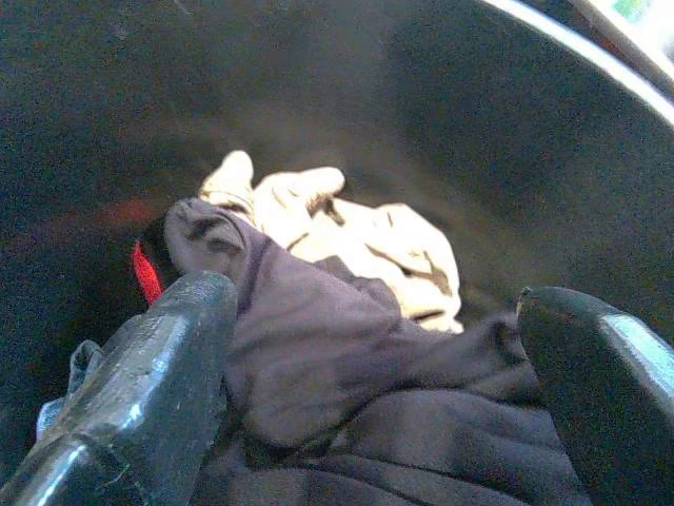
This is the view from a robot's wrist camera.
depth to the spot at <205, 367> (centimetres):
7.5
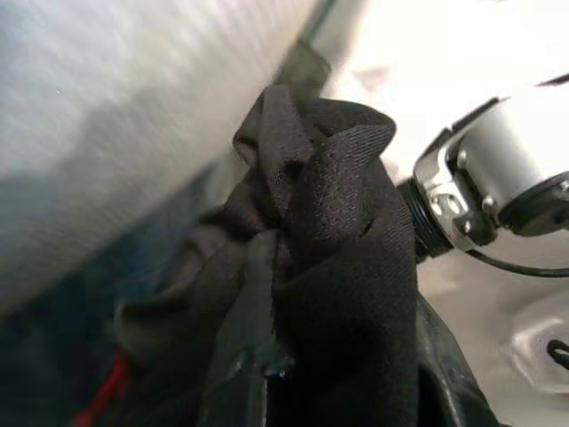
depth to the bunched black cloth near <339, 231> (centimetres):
7.0
